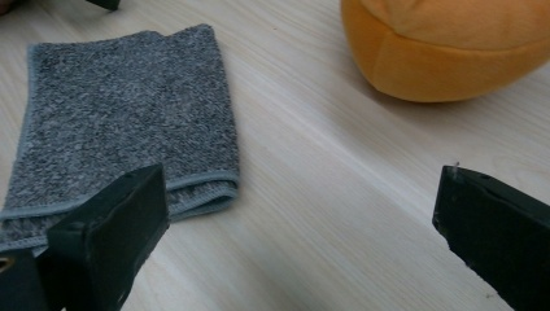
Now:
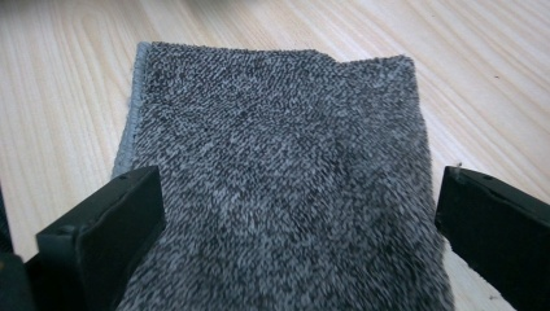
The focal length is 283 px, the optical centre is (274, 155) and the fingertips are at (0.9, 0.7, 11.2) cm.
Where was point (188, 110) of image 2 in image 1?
[71, 80]
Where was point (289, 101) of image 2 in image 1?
[138, 63]
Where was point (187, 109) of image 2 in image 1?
[70, 80]
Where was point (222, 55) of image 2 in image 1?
[90, 45]
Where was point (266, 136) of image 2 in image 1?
[125, 85]
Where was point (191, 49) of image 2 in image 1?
[68, 45]
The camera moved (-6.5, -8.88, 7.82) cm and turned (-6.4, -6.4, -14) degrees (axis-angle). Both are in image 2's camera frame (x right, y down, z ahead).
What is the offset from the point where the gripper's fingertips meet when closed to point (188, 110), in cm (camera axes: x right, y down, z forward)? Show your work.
In image 1: (71, 80)
Lens distortion: small
With the camera's turn undone = (71, 80) rotated by (6.4, 6.4, 14) degrees = (134, 9)
Shift in y = 9 - 110 = -101 px
Pixels from centre = 9 - 155 = -146 px
Depth = (focal length * move down - pixels from centre * move ahead) / shift = (283 * (-8.88) - (-146) * 7.82) / (-101) = (-2513.04 - (-1141.72)) / (-101) = -1371.32 / (-101) = 13.6 cm
Right of the camera = (x - centre x) * depth / focal length = (188 - 274) * 13.6 / 283 = -4.1 cm
Down from the camera = (y - centre y) * depth / focal length = (110 - 155) * 13.6 / 283 = -2.2 cm
Offset = (right, down, depth) - fingertips = (-4.1, -2.2, 13.6) - (0.9, 0.7, 11.2) = (-5.0, -2.9, 2.4) cm
Would closing now pinch that exact spot? no
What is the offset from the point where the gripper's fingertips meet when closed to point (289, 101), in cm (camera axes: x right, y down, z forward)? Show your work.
In image 1: (138, 63)
Lens distortion: small
With the camera's turn undone = (138, 63) rotated by (6.4, 6.4, 14) degrees = (199, 4)
Shift in y = 4 - 101 = -97 px
Pixels from centre = 4 - 155 = -151 px
Depth = (focal length * move down - pixels from centre * move ahead) / shift = (283 * (-8.88) - (-151) * 7.82) / (-97) = (-2513.04 - (-1180.82)) / (-97) = -1332.22 / (-97) = 13.7 cm
Right of the camera = (x - centre x) * depth / focal length = (289 - 274) * 13.7 / 283 = 0.7 cm
Down from the camera = (y - centre y) * depth / focal length = (101 - 155) * 13.7 / 283 = -2.6 cm
Offset = (right, down, depth) - fingertips = (0.7, -2.6, 13.7) - (0.9, 0.7, 11.2) = (-0.2, -3.3, 2.5) cm
Would closing now pinch that exact spot? no
